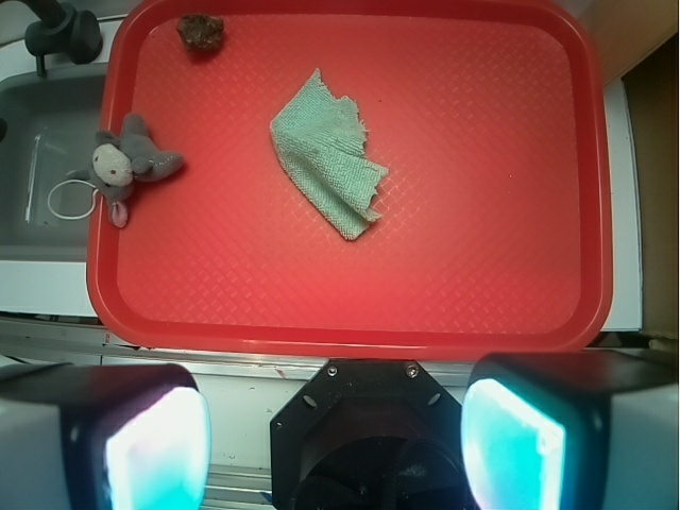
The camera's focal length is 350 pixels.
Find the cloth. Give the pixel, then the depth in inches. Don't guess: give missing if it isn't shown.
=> <327, 153>, 9.8 in
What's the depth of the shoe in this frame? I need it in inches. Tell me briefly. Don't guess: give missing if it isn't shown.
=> missing
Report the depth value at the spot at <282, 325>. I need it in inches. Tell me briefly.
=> The spot at <282, 325> lies at roughly 11.1 in from the camera.
